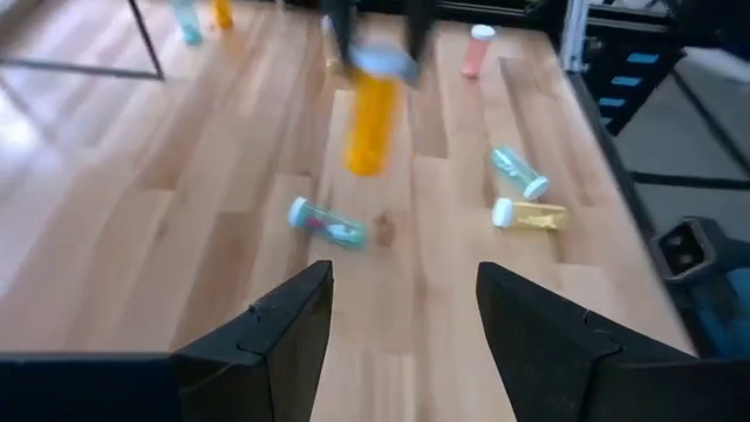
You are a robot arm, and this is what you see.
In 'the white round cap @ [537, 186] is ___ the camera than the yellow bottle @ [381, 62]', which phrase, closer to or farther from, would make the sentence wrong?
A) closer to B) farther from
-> A
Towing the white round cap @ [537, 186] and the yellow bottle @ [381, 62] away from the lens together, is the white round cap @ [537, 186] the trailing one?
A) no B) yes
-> A
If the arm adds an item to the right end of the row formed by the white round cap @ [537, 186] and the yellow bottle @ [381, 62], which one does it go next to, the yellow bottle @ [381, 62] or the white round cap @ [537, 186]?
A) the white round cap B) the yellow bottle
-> A
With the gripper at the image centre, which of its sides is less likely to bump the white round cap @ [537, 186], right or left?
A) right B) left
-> B
